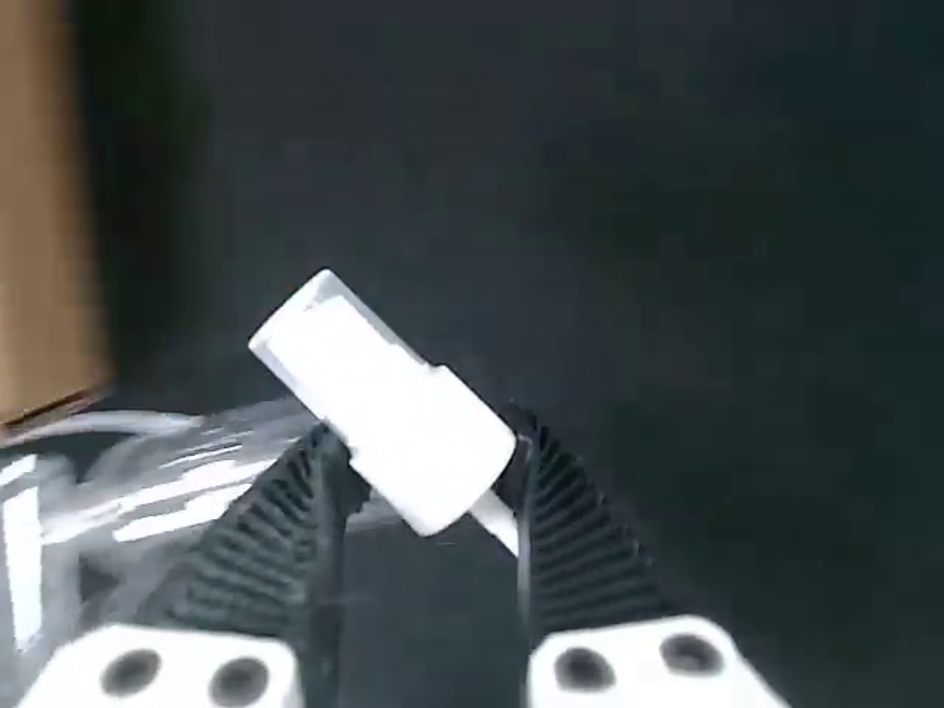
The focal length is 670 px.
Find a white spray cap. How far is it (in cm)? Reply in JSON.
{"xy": [424, 438], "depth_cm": 12.0}
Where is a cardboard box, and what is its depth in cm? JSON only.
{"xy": [50, 345], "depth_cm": 17.7}
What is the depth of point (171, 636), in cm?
7.7
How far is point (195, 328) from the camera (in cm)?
21.0
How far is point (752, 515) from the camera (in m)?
0.22
